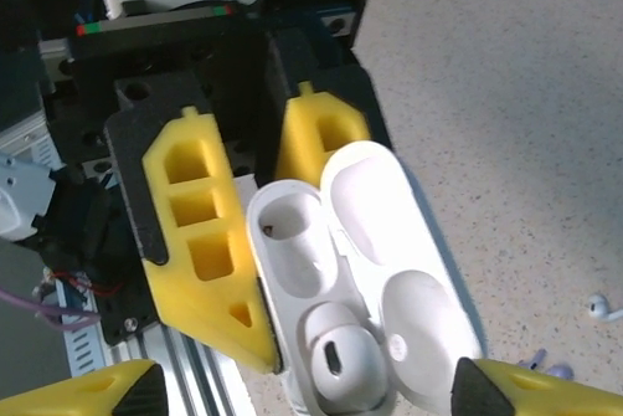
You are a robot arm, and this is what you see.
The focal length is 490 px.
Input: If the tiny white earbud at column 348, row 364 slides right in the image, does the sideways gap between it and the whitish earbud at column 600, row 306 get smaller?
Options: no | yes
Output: yes
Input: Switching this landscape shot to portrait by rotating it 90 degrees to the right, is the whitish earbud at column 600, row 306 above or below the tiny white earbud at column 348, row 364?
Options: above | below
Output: below
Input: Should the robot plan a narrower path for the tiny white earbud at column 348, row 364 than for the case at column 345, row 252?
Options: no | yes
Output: yes
